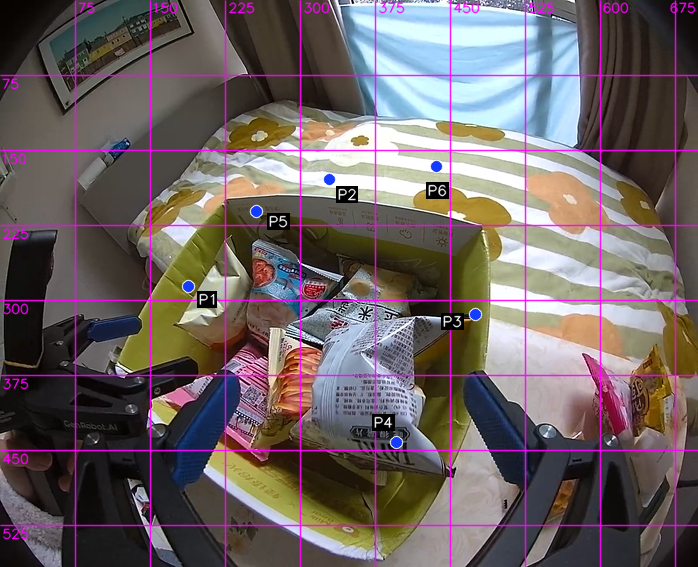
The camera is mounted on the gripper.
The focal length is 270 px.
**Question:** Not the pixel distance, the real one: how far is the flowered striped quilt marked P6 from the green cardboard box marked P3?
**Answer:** 72.1 cm

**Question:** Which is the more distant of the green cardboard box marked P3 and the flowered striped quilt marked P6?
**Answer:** The flowered striped quilt

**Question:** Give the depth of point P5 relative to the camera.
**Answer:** 30.4 cm

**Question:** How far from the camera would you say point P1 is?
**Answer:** 28.2 cm

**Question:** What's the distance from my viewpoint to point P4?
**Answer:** 11.8 cm

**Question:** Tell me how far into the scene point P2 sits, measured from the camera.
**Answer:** 79.6 cm

